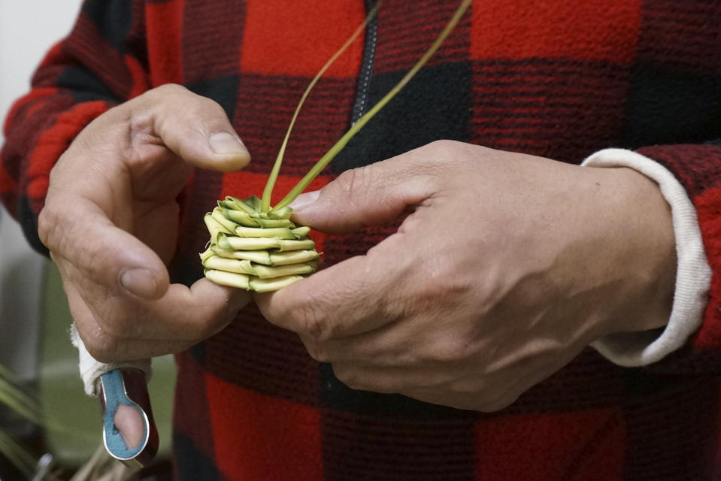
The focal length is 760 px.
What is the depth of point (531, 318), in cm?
24.5
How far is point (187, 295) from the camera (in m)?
0.257
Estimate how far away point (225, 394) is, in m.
0.337
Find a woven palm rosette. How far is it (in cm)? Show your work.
Pixel: (255, 247)
Edges: (207, 229), (316, 264)
Span in the image = sqrt((316 - 207)**2 + (264 - 229)**2) = 114 px
True span ~ 3.9 cm
Distance from the camera = focal length * true span / span in the image = 760 * 3.9 / 114 = 26.0 cm
